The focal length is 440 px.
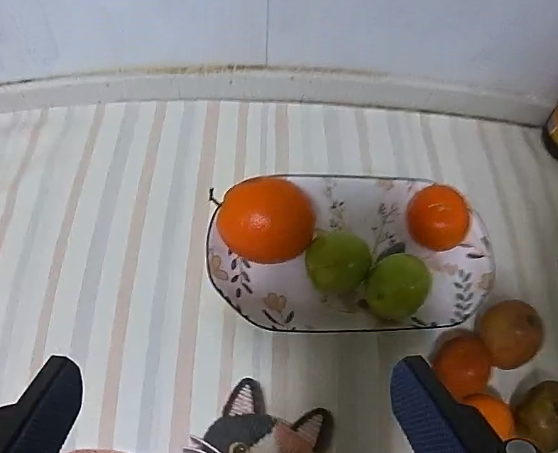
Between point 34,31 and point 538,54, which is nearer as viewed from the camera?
point 34,31

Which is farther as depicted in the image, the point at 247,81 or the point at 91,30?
the point at 247,81

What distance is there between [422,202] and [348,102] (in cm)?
18.3

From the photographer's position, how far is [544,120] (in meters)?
0.519

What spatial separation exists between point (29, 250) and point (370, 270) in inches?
13.24

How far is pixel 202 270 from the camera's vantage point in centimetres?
40.0

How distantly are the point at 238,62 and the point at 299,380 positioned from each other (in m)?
0.347

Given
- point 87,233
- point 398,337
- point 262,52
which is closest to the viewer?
point 398,337

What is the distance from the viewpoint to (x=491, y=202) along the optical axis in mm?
461

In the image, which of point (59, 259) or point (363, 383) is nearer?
point (363, 383)

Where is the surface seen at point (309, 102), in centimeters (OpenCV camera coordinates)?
(3.9, -15.0, 51.5)

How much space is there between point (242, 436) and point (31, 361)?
20.6cm

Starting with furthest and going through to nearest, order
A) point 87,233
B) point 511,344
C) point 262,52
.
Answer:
point 262,52 > point 87,233 > point 511,344

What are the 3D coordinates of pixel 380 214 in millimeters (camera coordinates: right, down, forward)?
(102, -13, 432)

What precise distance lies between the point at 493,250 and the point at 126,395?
0.392 meters

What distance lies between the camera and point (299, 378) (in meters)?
0.357

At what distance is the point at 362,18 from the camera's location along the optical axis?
42.1 centimetres

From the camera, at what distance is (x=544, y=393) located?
1.012 feet

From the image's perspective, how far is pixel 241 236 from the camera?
1.149ft

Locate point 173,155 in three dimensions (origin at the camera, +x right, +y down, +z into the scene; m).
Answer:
(-0.115, -0.079, 0.465)

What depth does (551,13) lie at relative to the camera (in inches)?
15.04

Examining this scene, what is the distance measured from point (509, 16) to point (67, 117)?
54.0 centimetres

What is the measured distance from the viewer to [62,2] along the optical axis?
1.232 feet
